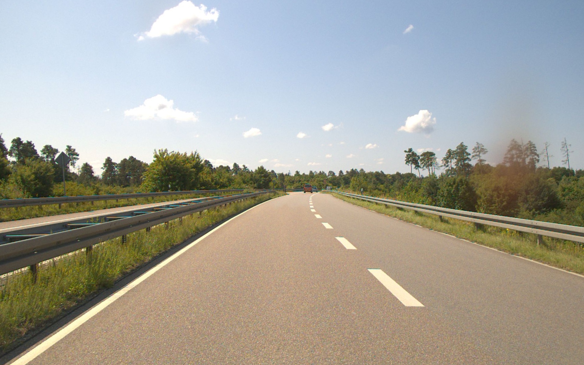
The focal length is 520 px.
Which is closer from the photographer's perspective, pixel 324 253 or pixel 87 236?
pixel 87 236

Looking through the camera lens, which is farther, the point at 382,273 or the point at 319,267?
the point at 319,267

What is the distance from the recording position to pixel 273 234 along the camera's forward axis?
1620 centimetres

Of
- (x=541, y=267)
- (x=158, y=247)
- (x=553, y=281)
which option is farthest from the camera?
(x=158, y=247)

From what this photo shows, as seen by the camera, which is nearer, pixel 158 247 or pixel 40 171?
pixel 158 247

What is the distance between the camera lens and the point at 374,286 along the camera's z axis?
317 inches

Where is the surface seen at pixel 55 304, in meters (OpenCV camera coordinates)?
(-2.81, 1.38, 6.14)

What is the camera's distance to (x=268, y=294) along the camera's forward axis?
288 inches

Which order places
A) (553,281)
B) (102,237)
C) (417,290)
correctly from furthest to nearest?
(553,281)
(102,237)
(417,290)

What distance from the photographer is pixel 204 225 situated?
57.9 feet

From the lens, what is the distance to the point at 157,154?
2383 inches

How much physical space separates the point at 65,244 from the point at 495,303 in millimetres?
5903

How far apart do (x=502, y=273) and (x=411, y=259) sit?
81.5 inches

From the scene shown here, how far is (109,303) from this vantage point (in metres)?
6.65

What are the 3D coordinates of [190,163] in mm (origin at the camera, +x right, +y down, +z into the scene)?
(-12409, -2181, 63443)

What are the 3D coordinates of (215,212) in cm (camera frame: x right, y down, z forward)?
(-330, 124, 2218)

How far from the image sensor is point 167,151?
62697 mm

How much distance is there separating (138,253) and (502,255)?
833cm

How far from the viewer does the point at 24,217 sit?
787 inches

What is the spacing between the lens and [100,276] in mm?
7183

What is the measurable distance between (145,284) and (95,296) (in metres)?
1.03

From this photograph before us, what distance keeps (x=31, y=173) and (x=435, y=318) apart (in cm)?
7475

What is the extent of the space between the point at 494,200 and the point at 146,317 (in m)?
71.5
